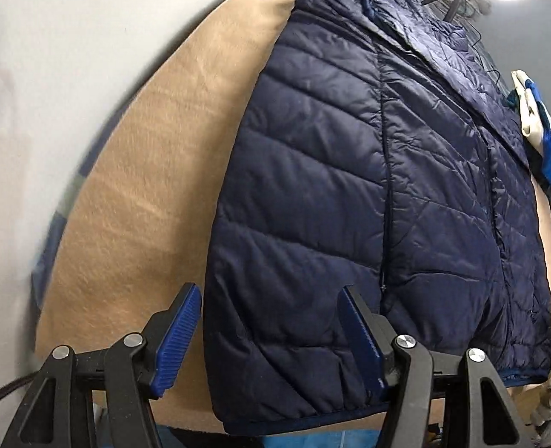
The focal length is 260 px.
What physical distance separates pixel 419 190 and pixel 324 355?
0.528 feet

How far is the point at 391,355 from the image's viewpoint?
68 mm

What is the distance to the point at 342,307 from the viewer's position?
102mm

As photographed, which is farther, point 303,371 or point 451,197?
point 451,197

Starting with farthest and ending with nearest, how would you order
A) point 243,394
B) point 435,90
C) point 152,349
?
point 435,90 > point 243,394 > point 152,349

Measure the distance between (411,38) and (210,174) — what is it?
37.5 cm

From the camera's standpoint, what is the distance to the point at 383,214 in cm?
19.3

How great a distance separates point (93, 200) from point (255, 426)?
6.89 inches

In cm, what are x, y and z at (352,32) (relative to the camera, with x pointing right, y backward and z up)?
(9.6, -24.4, 23.2)

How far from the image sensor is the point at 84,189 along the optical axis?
0.14 metres

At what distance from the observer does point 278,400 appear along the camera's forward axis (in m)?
0.13

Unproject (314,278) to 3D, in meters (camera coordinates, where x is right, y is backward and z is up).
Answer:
(0.024, -0.156, -0.033)

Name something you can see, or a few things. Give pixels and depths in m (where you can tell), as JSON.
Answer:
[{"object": "tan blanket", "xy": [164, 175], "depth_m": 0.156}, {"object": "white wall", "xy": [11, 80]}, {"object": "navy quilted puffer jacket", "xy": [372, 191], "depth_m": 0.194}]

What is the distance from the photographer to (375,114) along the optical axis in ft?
0.71

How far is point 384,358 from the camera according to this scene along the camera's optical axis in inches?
2.62

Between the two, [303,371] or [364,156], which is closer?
[303,371]

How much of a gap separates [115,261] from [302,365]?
0.13m

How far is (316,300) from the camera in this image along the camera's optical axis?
0.15 metres
